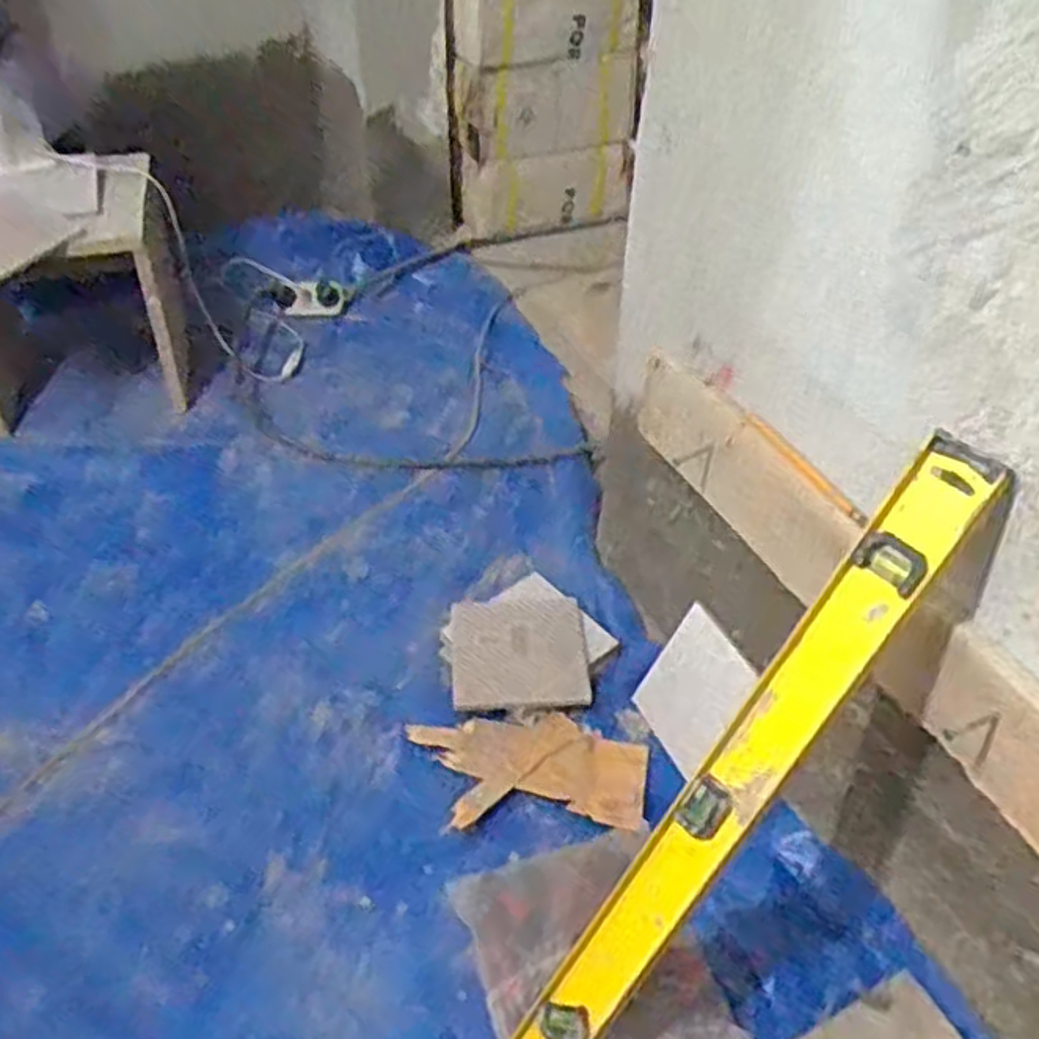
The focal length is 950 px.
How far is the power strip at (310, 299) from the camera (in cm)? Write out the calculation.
Edges: (274, 300), (352, 298)
Real size ≈ 13.6 cm
Size in the image = √((352 − 274)² + (300 − 298)²) = 78 px
Distance from the camera = focal length × real size ÷ size in the image = 950 × 13.6 ÷ 78 = 165.6 cm
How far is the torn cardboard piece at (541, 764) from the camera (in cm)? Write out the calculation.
Edges: (418, 746), (646, 746)
Real size ≈ 23.5 cm
Size in the image = 646 − 418 = 228 px
Distance from the camera = focal length × real size ÷ size in the image = 950 × 23.5 ÷ 228 = 97.9 cm
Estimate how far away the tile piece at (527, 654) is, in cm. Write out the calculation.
Edges: (446, 654), (587, 655)
Real size ≈ 16.1 cm
Size in the image = √((587 − 446)² + (655 − 654)²) = 141 px
Distance from the camera = focal length × real size ÷ size in the image = 950 × 16.1 ÷ 141 = 108.5 cm
